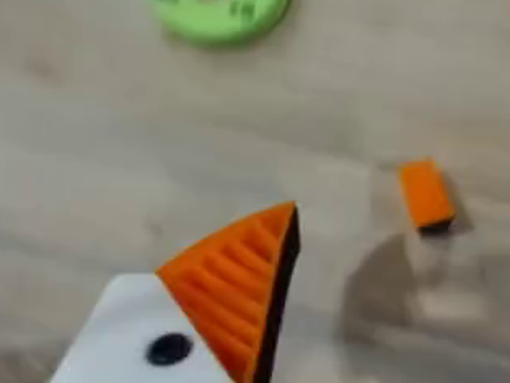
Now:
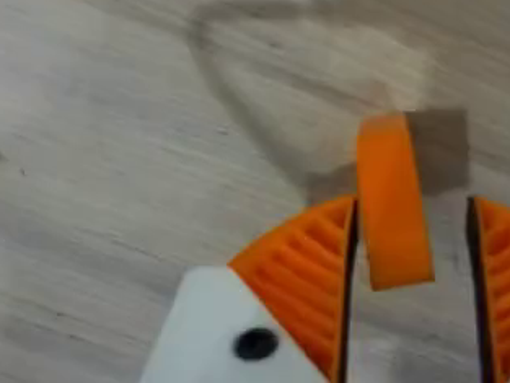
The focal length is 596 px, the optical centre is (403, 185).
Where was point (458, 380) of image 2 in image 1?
[503, 382]
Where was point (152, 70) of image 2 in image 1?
[263, 163]
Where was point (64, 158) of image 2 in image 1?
[202, 229]
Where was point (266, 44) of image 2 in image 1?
[336, 138]
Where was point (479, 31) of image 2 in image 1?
[474, 113]
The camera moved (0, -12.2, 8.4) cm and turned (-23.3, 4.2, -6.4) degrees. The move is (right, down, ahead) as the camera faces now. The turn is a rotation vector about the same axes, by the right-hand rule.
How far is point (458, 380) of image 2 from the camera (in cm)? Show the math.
Same point in image 1: (503, 382)
Lens distortion: small
Corrected for the turn = (503, 382) rotated by (23.3, -4.2, 6.4) degrees = (446, 139)
Parallax in y = 139 - 380 = -241 px
Pixels from centre = 139 - 185 = -46 px
Depth = (focal length * move down - pixels from centre * move ahead) / parallax = (596 * (-12.2) - (-46) * 8.4) / (-241) = (-7271.2 - (-386.4)) / (-241) = -6884.8 / (-241) = 28.6 cm
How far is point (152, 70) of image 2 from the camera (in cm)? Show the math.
Same point in image 1: (263, 163)
Lens distortion: small
Corrected for the turn = (263, 163) rotated by (23.3, -4.2, 6.4) degrees = (215, -123)
Parallax in y = -123 - 70 = -193 px
Pixels from centre = -123 - 185 = -308 px
Depth = (focal length * move down - pixels from centre * move ahead) / parallax = (596 * (-12.2) - (-308) * 8.4) / (-193) = (-7271.2 - (-2587.2)) / (-193) = -4684 / (-193) = 24.3 cm
